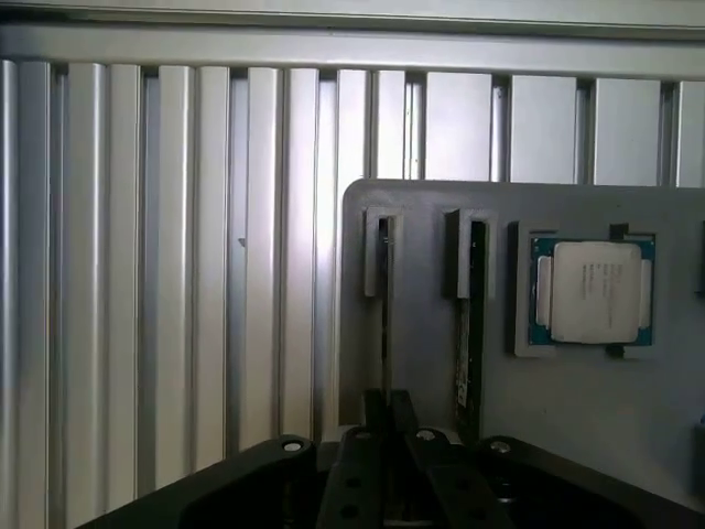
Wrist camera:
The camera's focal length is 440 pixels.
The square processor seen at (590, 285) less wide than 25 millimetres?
no
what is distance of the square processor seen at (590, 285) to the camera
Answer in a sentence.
From the lens, the square processor seen at (590, 285) is about 178 millimetres away.
